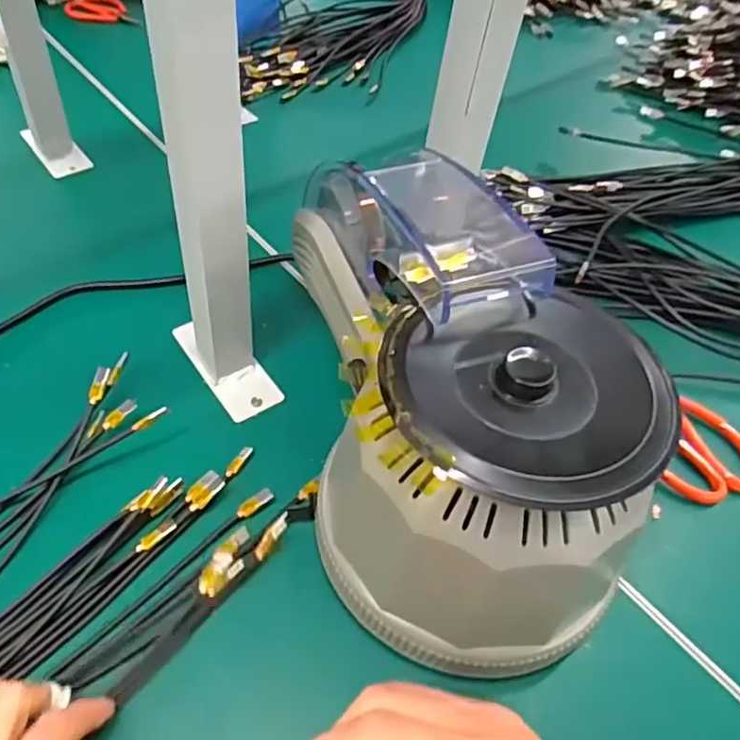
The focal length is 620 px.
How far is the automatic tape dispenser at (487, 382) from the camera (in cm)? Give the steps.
Opposite edges: (452, 159), (452, 675)
Real size: about 25.9 cm
Size in the image = 675 - 159 = 516 px
Distance = focal length * real size / size in the image = 620 * 25.9 / 516 = 31.1 cm
